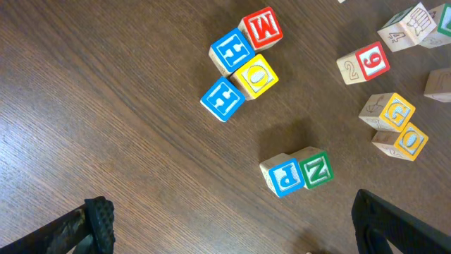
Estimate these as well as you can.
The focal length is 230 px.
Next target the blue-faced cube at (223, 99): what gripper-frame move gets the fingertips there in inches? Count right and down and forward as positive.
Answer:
-0.1, -0.2, +4.9
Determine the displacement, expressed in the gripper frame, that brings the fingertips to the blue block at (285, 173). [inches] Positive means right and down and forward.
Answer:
+2.3, +2.5, +4.1
